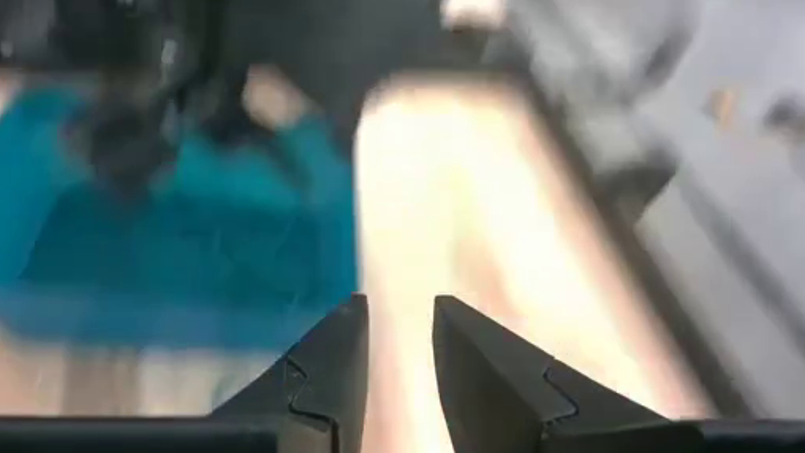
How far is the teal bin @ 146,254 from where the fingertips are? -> Approx. 23.1 centimeters.
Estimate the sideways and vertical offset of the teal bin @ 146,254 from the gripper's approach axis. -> Left by 13.2 centimeters, down by 6.5 centimeters.
